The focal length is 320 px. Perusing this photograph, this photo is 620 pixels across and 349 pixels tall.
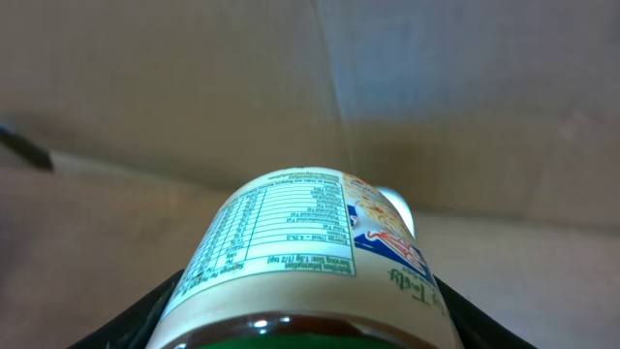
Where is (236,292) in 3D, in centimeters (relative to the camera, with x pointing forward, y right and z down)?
(6.3, -1.4, 2.4)

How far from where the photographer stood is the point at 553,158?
205 millimetres

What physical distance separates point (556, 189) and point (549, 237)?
58 mm

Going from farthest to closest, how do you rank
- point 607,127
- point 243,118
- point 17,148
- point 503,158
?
point 17,148 > point 243,118 > point 503,158 > point 607,127

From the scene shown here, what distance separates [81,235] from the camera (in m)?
0.409

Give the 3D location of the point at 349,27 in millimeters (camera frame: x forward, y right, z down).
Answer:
(177, 24, -82)

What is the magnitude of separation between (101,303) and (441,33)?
40.2cm

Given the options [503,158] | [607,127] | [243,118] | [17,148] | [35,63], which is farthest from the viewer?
[17,148]

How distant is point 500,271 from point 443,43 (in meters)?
0.194

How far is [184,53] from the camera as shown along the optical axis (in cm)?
23.1

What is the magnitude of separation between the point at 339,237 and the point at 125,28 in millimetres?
242

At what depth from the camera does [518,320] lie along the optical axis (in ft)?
0.762

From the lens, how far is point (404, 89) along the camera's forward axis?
198 millimetres

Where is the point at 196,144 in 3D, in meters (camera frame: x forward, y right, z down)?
(0.326, -0.115, -0.029)

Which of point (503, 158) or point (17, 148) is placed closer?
point (503, 158)

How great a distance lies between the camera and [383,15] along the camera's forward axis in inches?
6.54

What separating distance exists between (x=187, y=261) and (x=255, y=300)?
31.5 centimetres

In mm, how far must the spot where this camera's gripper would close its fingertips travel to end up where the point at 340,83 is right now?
150

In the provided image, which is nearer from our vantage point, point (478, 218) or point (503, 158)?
point (503, 158)

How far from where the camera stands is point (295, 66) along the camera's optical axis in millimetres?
210

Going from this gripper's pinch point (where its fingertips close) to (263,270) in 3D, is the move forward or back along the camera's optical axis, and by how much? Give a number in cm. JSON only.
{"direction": "back", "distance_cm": 2.9}

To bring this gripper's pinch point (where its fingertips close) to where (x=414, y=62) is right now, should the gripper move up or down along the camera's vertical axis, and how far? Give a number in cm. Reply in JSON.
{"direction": "up", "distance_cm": 9.9}

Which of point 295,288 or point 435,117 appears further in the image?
point 435,117

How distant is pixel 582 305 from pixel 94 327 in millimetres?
436

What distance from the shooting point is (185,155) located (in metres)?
0.350

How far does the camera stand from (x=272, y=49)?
0.205 meters

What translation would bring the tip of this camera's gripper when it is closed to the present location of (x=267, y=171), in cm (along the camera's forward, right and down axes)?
(23.0, -4.1, -3.7)
